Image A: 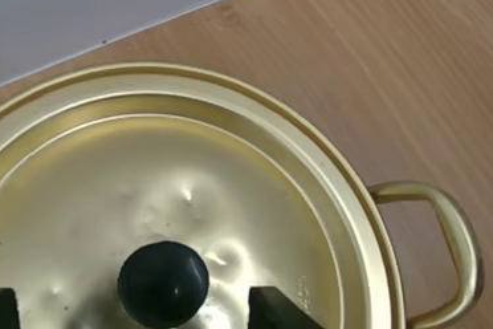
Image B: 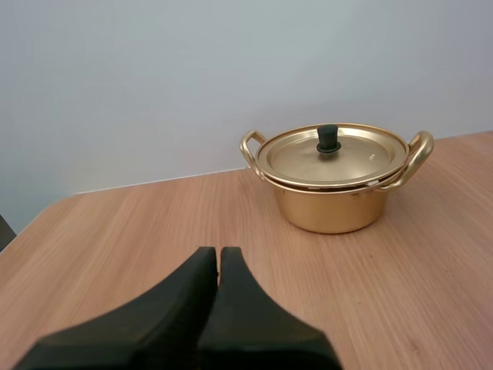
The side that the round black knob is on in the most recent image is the right.
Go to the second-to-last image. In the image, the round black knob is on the left.
